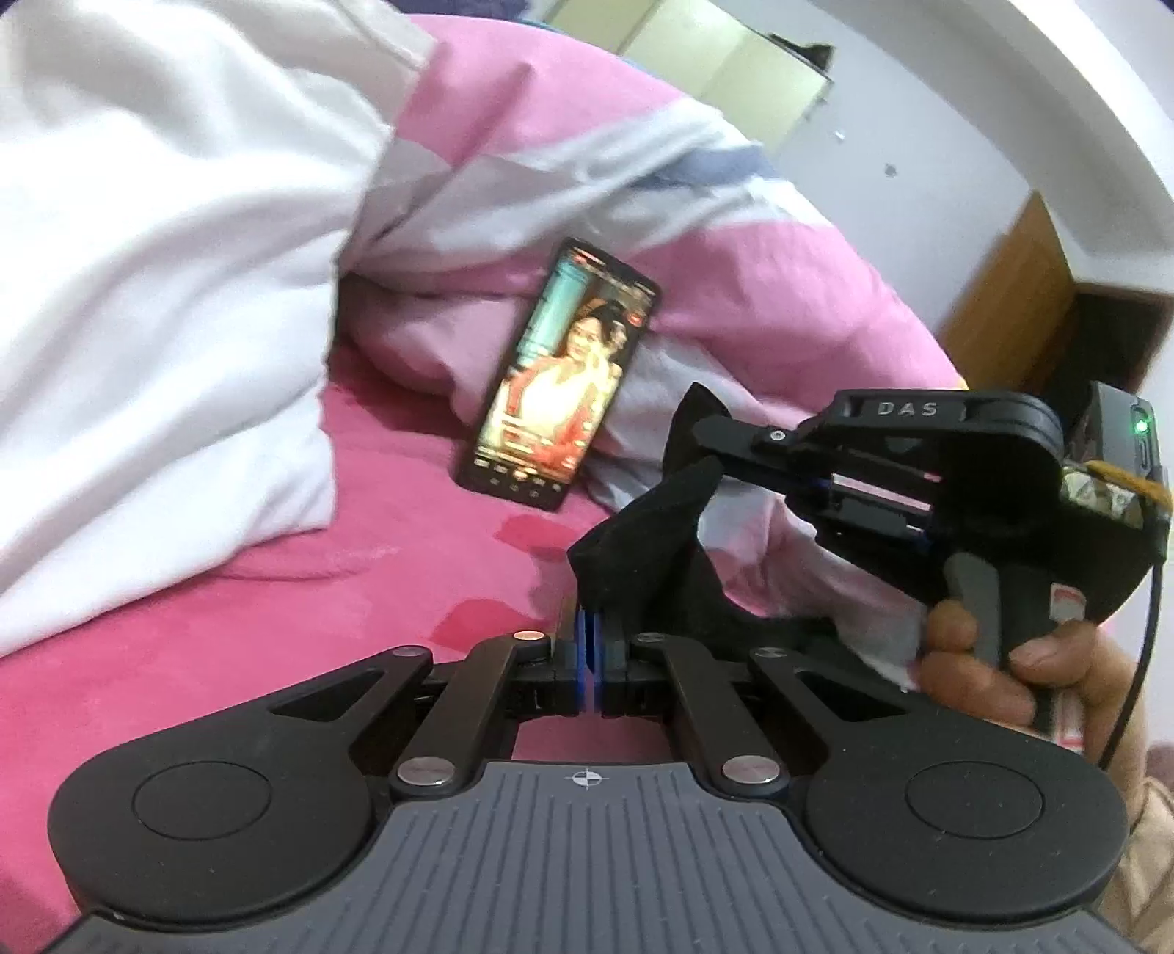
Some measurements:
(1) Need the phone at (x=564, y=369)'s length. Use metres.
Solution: 0.154
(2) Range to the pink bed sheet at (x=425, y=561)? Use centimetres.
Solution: 23.1
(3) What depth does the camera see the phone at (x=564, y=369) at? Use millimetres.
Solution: 307
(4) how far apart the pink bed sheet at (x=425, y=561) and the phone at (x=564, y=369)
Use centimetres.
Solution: 13.8
